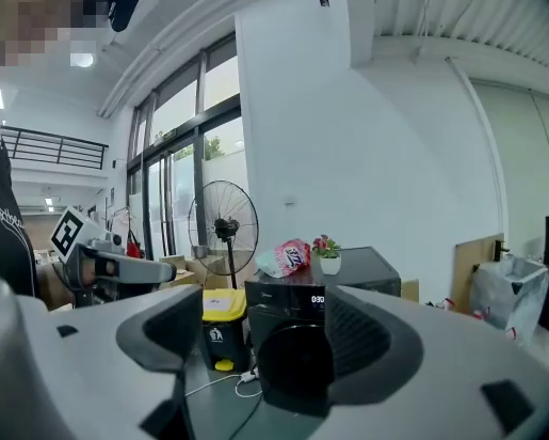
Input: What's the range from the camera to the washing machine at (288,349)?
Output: Roughly 0.536 meters.
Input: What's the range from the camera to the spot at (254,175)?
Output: Roughly 1.462 meters.
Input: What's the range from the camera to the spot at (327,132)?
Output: Roughly 1.217 meters.
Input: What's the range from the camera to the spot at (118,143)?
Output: Roughly 2.676 meters.
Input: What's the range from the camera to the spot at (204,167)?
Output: Roughly 2.079 meters.
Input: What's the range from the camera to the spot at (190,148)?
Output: Roughly 2.146 meters.
